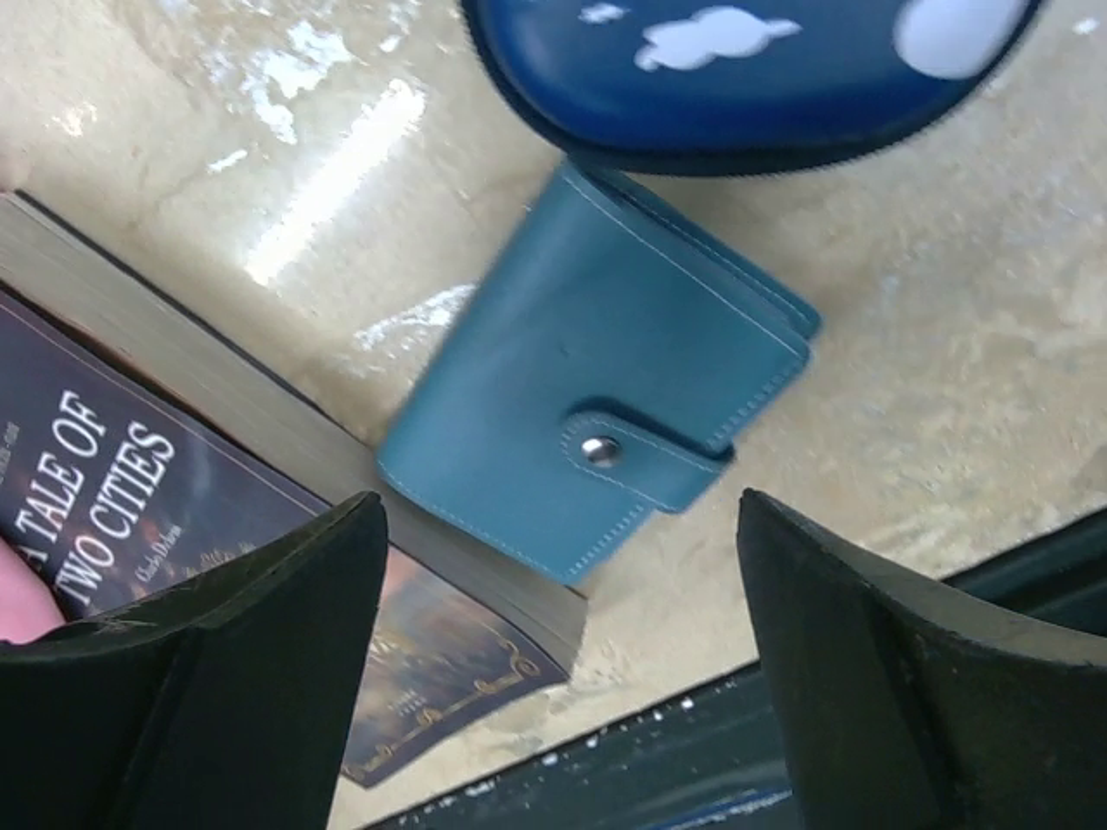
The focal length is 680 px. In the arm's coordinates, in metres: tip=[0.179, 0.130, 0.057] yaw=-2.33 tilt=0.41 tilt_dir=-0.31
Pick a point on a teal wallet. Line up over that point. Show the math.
Teal wallet: pixel (582, 402)
Where the gripper would land: (583, 439)
Error right in the image ≈ -0.001 m
Error up in the image ≈ 0.010 m
Image right, in the arm's axes = (cos(yaw), sin(yaw)) = (cos(-2.33), sin(-2.33)) = (-0.688, -0.725)
Image up, in the arm's axes = (-sin(yaw), cos(yaw)) = (0.725, -0.688)
Move = error right × image right + error up × image up = -0.001 × (-0.688, -0.725) + 0.010 × (0.725, -0.688) = (0.008, -0.006) m
Goal = tip + move = (0.179, 0.130) + (0.008, -0.006) = (0.187, 0.124) m
Distance to move = √(0.008² + (-0.006)²) = 0.010 m
Already lined up (within 0.02 m)? 0.010 < 0.02, so yes
